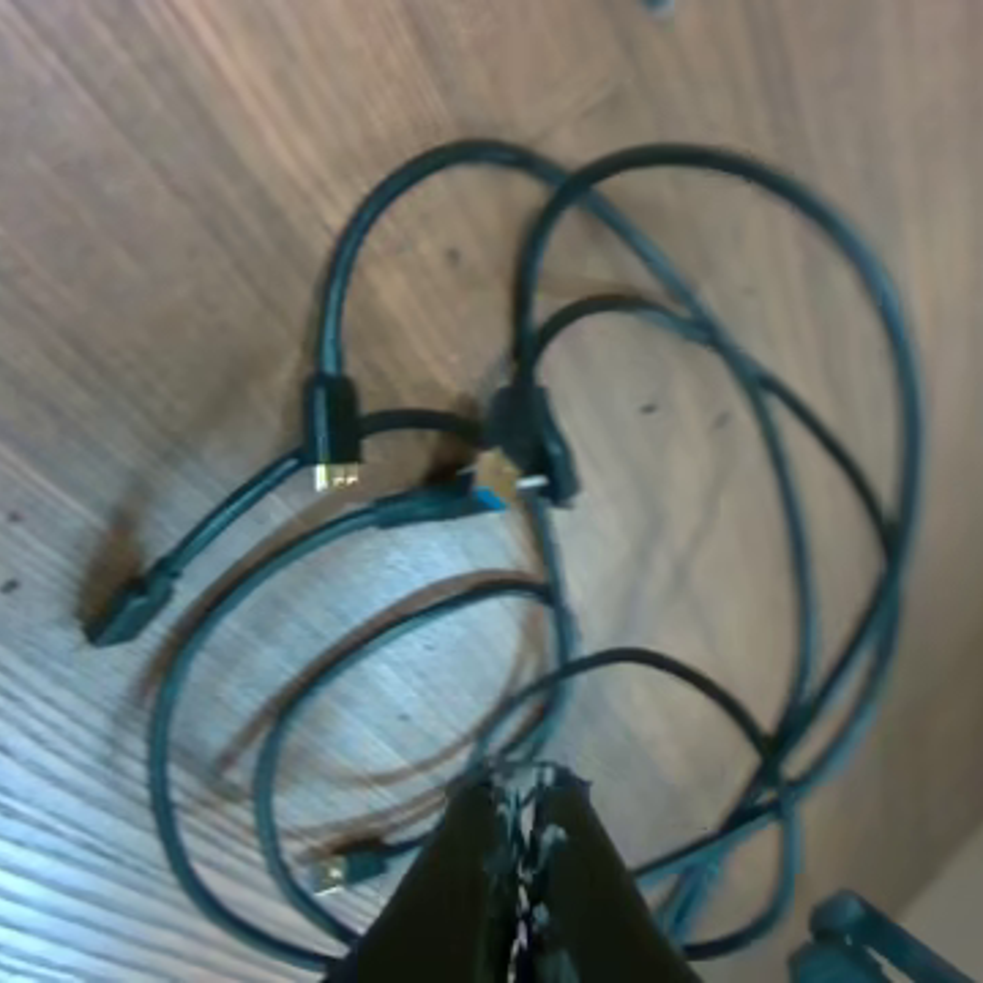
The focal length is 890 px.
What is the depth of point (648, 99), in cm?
25.7
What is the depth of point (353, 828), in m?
0.332
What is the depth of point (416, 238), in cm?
23.5
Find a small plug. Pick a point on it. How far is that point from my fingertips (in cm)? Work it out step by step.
Where the fingertips would meet: pixel (525, 807), depth: about 9.5 cm
Small plug: pixel (329, 394), depth: about 23.3 cm
Forward = object depth - fingertip depth = 23.3 - 9.5 = 13.8 cm
Right of the fingertips: about -5.3 cm
Down from the fingertips: about -6.0 cm
Distance = sqrt(forward^2 + right^2 + down^2) = sqrt(13.8^2 + (-5.3)^2 + (-6.0)^2) = 16.0 cm
